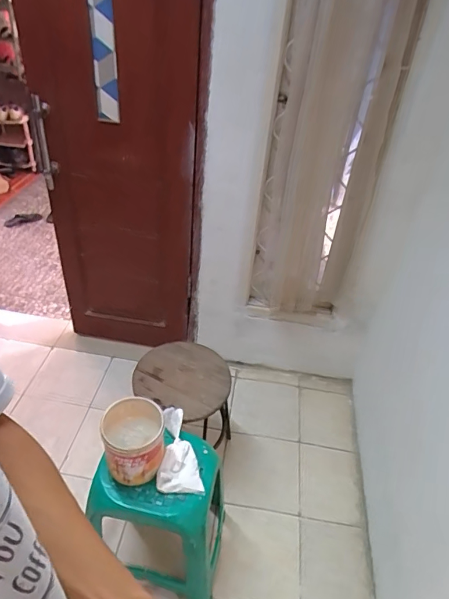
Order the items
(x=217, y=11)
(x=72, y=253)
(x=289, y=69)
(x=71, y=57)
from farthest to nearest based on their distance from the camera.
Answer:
(x=72, y=253) > (x=217, y=11) > (x=71, y=57) > (x=289, y=69)

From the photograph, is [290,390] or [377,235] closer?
[377,235]

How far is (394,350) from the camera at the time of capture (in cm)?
174.9

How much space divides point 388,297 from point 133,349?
1.216 metres

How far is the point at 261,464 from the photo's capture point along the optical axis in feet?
5.468

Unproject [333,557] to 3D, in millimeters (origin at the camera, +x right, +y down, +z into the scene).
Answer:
(356, 845, 1403)

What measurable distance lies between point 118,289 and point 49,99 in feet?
2.673

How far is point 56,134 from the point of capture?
5.435 ft

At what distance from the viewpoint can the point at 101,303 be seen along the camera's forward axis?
6.534 feet

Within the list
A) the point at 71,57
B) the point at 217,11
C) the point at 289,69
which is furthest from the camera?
the point at 217,11

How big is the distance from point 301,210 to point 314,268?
0.245 metres

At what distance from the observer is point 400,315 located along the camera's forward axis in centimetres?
168.5

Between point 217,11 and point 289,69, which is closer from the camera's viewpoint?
point 289,69

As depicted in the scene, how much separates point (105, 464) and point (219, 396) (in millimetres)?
417

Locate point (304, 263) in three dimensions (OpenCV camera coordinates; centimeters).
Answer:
(31.3, -14.3, 166.8)

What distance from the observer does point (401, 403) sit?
1.770 meters

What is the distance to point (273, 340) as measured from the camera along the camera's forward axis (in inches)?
74.74

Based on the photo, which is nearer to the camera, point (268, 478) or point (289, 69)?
point (289, 69)

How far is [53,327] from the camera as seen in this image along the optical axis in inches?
89.69

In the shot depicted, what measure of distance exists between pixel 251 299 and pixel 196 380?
1.762 ft

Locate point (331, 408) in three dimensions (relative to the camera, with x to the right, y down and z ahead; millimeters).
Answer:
(471, 480, 1878)

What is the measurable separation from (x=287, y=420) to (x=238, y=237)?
80.3 cm

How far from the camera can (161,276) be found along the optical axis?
188.3 centimetres
